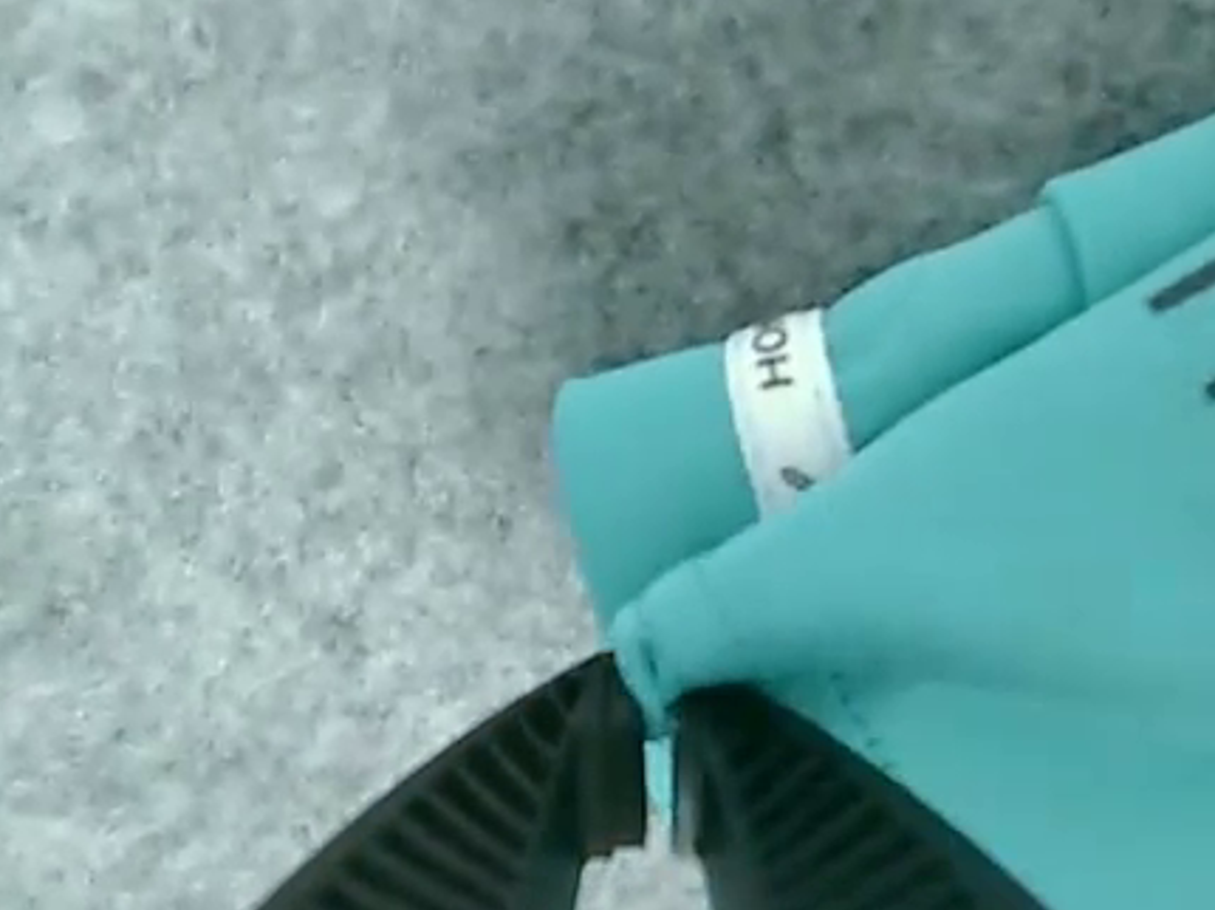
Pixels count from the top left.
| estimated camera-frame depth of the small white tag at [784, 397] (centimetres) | 12.3 |
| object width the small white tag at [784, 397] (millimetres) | 10 |
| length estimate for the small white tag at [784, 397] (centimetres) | 1.6 |
